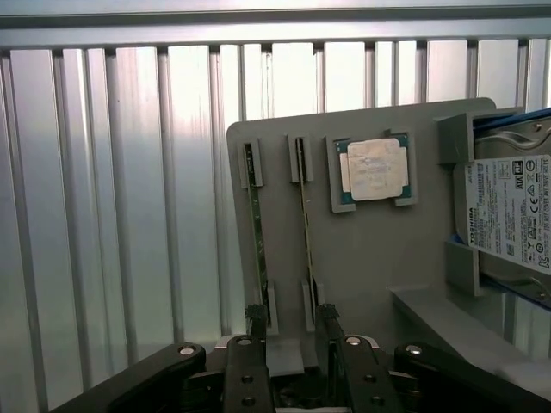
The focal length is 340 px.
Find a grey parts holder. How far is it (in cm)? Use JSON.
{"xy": [375, 249], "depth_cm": 26.6}
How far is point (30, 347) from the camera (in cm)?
27.9
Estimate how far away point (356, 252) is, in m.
0.27
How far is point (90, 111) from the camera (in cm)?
26.2
